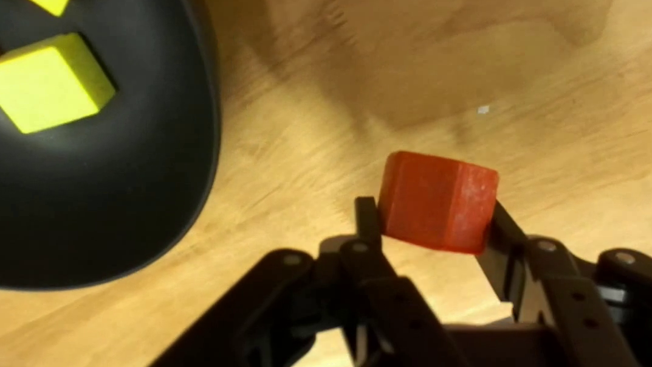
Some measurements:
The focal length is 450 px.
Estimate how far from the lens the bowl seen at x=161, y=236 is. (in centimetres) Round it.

18

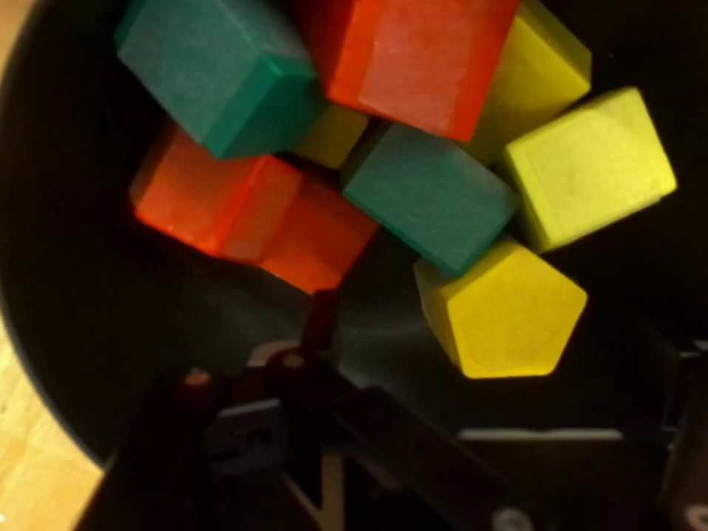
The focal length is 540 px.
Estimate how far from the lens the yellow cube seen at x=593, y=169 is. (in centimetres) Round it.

12

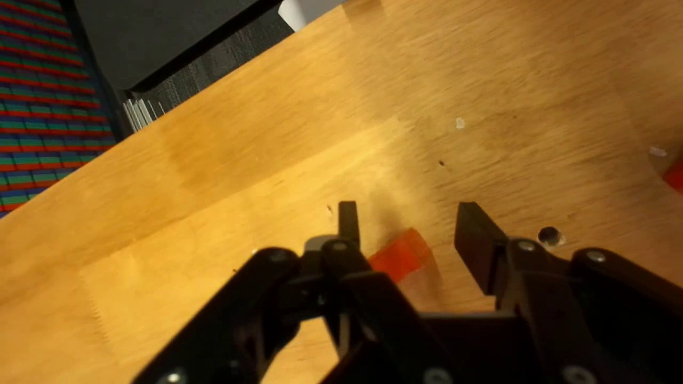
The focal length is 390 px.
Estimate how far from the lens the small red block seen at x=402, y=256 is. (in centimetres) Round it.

19

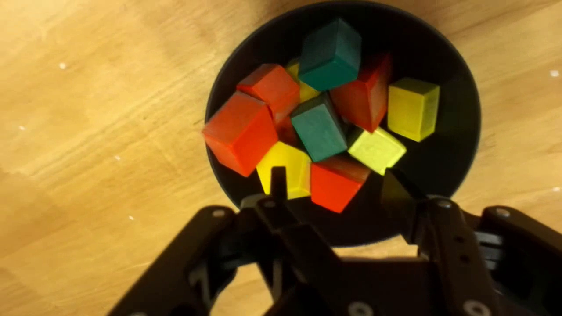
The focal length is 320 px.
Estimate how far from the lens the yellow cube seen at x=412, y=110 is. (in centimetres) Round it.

21

